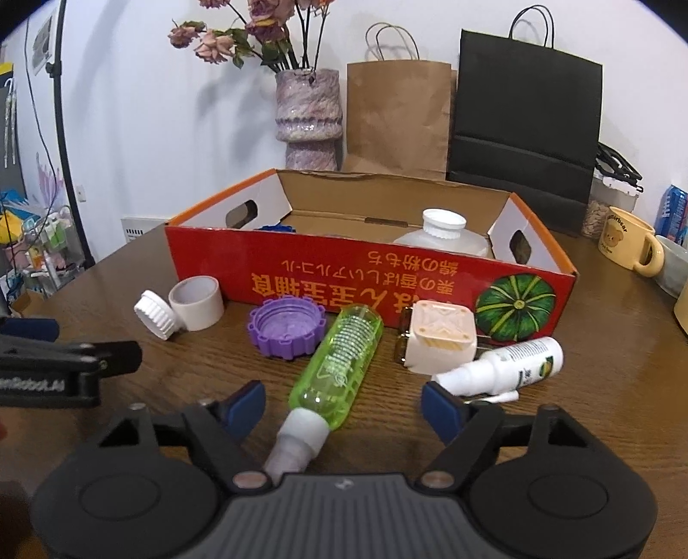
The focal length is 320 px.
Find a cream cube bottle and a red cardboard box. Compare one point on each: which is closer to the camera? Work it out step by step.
Cream cube bottle: at (440, 338), depth ≈ 18.9 cm
Red cardboard box: at (344, 275), depth ≈ 22.6 cm
Compare the depths: 18.9 < 22.6
Closer to the camera: cream cube bottle
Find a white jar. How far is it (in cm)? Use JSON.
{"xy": [443, 234], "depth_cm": 27.9}
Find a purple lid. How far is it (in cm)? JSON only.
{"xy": [285, 327], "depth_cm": 21.9}
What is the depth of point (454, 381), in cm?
17.6
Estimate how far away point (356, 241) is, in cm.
20.6
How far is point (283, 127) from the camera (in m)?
0.536
